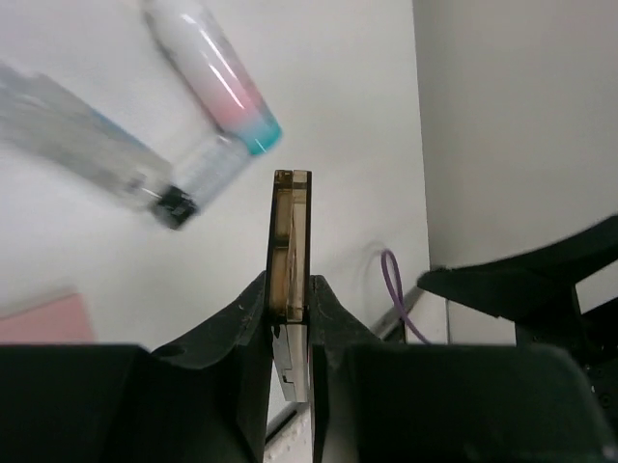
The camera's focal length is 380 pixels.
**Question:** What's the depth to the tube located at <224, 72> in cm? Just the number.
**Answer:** 28.6

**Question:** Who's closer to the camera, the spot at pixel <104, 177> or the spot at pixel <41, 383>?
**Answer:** spot at pixel <41, 383>

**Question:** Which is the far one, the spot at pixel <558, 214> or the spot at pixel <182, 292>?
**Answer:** spot at pixel <558, 214>

